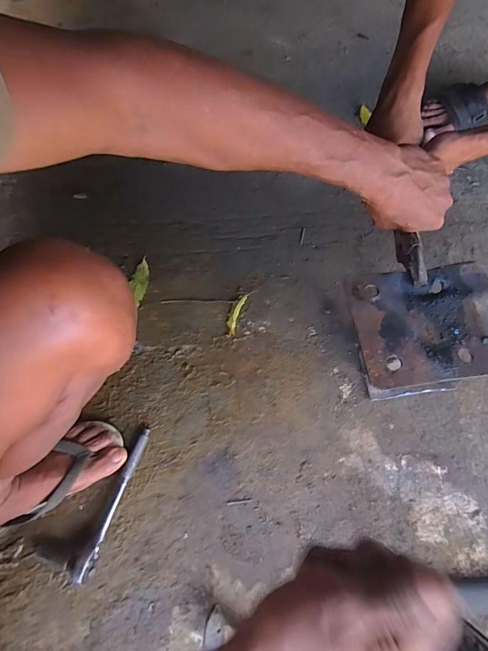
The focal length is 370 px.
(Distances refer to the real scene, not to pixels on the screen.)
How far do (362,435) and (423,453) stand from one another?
0.310 feet

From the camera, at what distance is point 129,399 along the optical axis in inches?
23.58

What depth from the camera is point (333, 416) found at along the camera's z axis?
0.58 metres

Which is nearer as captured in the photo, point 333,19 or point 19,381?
point 19,381

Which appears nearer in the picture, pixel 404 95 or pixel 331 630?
pixel 331 630

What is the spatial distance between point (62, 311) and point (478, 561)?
0.60 metres

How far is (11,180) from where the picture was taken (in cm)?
73.5

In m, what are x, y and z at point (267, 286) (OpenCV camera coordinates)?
(0.046, -0.071, 0.651)

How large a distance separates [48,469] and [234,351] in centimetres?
29.7

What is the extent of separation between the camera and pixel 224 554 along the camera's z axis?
526mm

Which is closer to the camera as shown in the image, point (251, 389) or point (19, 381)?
point (19, 381)

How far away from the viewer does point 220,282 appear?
2.157 feet

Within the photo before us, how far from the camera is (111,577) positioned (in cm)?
52.5

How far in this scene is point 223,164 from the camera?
0.29 m

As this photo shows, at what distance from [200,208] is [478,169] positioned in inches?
22.49

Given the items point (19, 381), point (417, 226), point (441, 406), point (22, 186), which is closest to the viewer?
point (19, 381)

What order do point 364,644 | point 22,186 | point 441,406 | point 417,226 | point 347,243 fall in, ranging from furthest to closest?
point 22,186 → point 347,243 → point 441,406 → point 417,226 → point 364,644

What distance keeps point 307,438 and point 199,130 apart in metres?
0.46

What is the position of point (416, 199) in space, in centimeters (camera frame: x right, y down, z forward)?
(17.7, -12.8, 35.4)

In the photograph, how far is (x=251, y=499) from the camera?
21.50 inches

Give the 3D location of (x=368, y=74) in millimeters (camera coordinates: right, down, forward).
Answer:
(294, -588, 804)

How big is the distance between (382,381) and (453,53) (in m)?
0.91

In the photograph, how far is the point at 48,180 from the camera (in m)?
0.76
